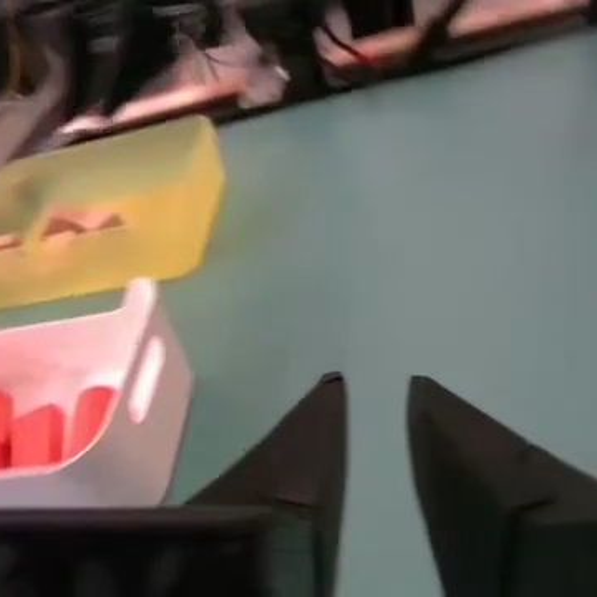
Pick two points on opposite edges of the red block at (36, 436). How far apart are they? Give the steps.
True size ≈ 3.4 cm
Edges: (12, 436), (62, 436)
Size in the image = 62 - 12 = 50 px
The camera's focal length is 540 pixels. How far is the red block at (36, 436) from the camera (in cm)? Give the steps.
Distance = focal length * true size / size in the image = 540 * 3.4 / 50 = 36.7 cm
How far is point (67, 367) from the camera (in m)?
0.41
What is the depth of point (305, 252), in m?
0.47
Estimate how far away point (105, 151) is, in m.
0.59
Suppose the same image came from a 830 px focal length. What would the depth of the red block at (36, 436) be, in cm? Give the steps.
Distance = focal length * true size / size in the image = 830 * 3.4 / 50 = 56.4 cm
